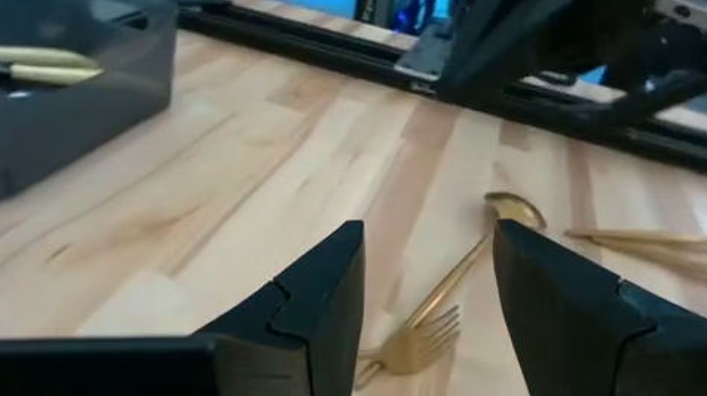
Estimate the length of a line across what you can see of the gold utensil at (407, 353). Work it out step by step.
Real size ≈ 2.5 cm
Edges: (399, 327), (414, 372)
Size in pixels = √((414 − 399)² + (372 − 327)²) = 47 px
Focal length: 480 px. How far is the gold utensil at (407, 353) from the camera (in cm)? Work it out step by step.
Depth = focal length × real size ÷ size in pixels = 480 × 2.5 ÷ 47 = 25.5 cm
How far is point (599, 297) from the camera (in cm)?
6.9
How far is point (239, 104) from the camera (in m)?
0.435
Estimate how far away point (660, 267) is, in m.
0.342
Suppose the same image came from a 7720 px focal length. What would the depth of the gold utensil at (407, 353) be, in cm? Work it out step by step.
Depth = focal length × real size ÷ size in pixels = 7720 × 2.5 ÷ 47 = 410.6 cm
